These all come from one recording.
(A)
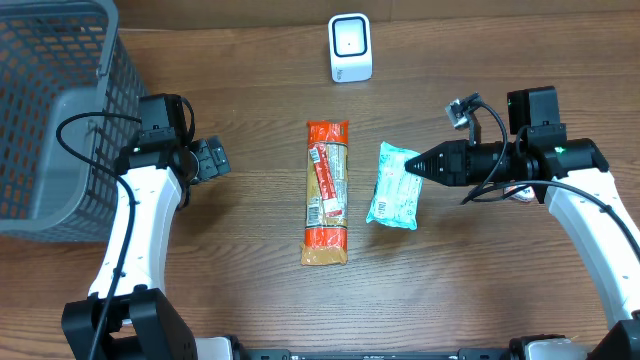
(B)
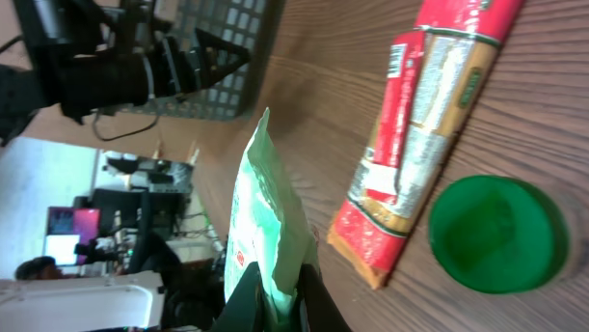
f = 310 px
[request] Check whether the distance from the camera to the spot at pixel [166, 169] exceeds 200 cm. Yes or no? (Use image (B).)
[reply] Yes
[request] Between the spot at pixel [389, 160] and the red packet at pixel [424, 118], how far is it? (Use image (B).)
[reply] 4.8 cm
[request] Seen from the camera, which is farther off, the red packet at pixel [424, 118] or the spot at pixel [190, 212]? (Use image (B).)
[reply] The spot at pixel [190, 212]
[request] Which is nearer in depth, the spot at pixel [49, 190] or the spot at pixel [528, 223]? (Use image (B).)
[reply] The spot at pixel [528, 223]
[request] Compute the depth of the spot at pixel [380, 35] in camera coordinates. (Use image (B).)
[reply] 37.7 cm
